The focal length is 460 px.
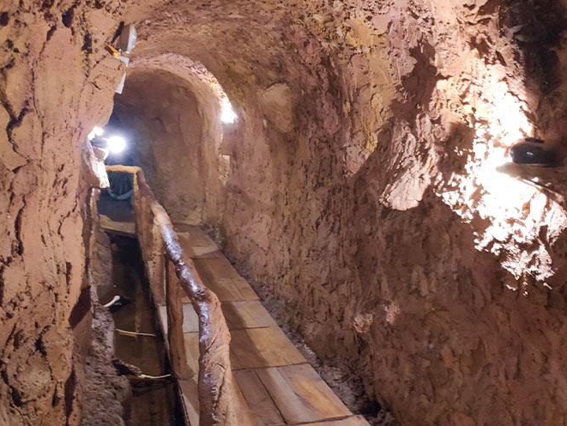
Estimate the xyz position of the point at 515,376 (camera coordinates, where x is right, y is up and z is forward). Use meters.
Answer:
(1.16, -0.82, 2.28)

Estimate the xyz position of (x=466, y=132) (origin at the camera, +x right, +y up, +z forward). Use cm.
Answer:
(100, 44, 250)

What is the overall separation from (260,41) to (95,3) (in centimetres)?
183

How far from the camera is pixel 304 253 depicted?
14.0 feet

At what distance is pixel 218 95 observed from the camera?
5.88 meters

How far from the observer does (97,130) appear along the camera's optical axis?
4.22 metres

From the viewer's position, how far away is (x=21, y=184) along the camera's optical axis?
5.57 feet

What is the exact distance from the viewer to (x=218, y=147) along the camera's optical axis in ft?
21.7

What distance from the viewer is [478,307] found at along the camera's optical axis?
8.14 feet

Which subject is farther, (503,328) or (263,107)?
(263,107)

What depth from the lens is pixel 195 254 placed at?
610 centimetres

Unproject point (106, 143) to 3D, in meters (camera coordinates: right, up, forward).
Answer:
(-1.91, 0.75, 4.92)

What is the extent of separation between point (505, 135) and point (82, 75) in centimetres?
206

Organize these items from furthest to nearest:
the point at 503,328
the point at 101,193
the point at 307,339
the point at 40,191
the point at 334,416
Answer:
the point at 101,193
the point at 307,339
the point at 334,416
the point at 503,328
the point at 40,191

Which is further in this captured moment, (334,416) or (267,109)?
(267,109)

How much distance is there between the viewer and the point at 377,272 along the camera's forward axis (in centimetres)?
328

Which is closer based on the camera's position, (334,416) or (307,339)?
(334,416)

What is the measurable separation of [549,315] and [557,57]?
112cm

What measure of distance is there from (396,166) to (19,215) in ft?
7.10

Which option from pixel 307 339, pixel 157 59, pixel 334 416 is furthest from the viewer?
pixel 157 59

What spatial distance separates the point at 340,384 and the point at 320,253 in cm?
109

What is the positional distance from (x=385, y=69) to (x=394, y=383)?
210cm

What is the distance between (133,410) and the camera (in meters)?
3.72
